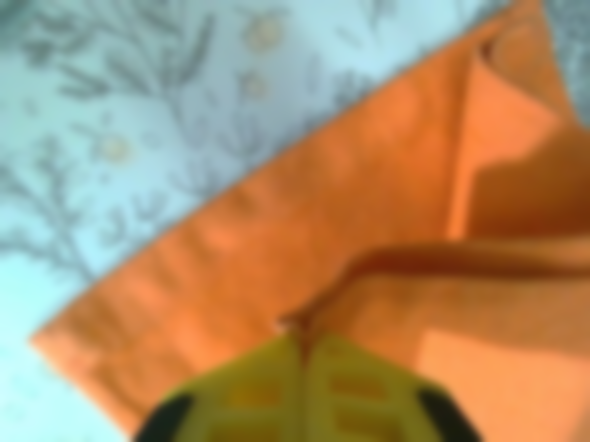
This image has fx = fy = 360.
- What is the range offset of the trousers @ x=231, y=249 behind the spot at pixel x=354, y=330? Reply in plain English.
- Estimated 3.8 cm.
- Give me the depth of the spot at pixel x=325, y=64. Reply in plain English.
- Looks like 13.3 cm.
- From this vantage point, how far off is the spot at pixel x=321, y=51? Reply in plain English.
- Estimated at 13.2 cm.
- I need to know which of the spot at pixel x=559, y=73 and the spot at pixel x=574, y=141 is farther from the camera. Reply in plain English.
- The spot at pixel x=559, y=73 sits farther back.
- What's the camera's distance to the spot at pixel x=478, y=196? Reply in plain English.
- Estimated at 13.0 cm.
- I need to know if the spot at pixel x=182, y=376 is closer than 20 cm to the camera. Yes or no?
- Yes
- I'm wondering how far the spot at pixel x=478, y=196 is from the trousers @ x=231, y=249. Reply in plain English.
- They're about 9.4 cm apart.
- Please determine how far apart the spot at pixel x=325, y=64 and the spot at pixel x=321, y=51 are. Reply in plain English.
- 0.5 cm or so.
